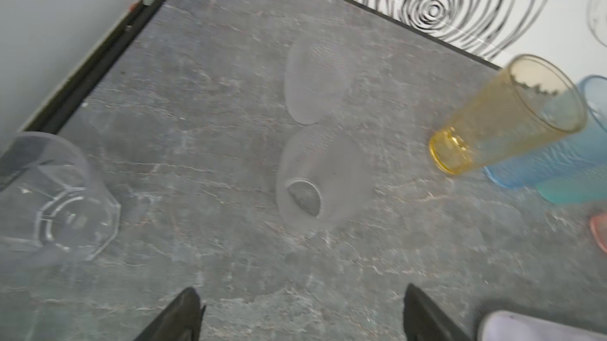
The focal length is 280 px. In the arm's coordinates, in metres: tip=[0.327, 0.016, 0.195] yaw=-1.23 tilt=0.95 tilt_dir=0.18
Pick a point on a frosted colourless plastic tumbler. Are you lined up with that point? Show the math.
Frosted colourless plastic tumbler: pixel (27, 210)
Spot straight below the gripper: (256, 296)
Error right in the picture ≈ -0.208 m
Error up in the picture ≈ 0.065 m
Picture right, in the arm's axes = (cos(yaw), sin(yaw)) = (cos(-1.23), sin(-1.23)) = (0.334, -0.942)
Picture up, in the arm's axes = (-sin(yaw), cos(yaw)) = (0.942, 0.334)
Move = error right * picture right + error up * picture up = -0.208 * (0.334, -0.942) + 0.065 * (0.942, 0.334) = (-0.008, 0.218) m
New position = tip + move = (0.327, 0.016) + (-0.008, 0.218) = (0.319, 0.234) m
Length of the move = sqrt((-0.008)^2 + 0.218^2) = 0.218 m
Lined up (within 0.02 m)? 0.218 >= 0.02, so no
